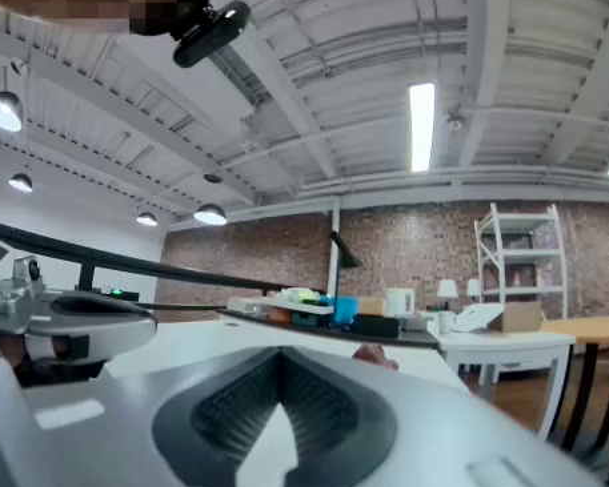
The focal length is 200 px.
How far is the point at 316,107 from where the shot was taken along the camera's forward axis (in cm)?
205.4

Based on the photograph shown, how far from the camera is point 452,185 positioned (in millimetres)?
2542

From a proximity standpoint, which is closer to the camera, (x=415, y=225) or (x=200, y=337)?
(x=200, y=337)

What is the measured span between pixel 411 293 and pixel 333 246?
182.4cm

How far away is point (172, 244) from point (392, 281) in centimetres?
576.6

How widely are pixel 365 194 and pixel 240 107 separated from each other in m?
2.153

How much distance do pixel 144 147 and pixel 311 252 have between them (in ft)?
10.892

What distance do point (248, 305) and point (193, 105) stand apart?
7.318 feet

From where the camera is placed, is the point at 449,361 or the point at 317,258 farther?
the point at 317,258

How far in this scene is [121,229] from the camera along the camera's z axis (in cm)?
396.0

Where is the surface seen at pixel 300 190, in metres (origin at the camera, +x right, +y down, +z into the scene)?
(-0.058, -0.875, 3.300)

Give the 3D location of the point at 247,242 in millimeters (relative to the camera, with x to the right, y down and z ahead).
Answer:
(-1160, -19, 3974)

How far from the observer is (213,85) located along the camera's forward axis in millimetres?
1509

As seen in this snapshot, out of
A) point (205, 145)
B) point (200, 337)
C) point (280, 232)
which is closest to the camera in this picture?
point (200, 337)

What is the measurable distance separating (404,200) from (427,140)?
1.241 meters

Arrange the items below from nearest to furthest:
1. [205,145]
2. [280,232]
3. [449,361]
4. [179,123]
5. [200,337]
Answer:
[200,337]
[449,361]
[179,123]
[205,145]
[280,232]

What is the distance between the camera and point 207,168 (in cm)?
293.4

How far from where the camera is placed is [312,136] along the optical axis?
83.52 inches

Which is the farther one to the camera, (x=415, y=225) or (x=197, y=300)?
(x=197, y=300)

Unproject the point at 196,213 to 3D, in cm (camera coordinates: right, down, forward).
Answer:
(-155.7, -45.0, 266.1)

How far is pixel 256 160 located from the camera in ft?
9.880

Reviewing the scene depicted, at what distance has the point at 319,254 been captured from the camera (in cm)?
324.9

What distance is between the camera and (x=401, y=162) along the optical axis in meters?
2.777
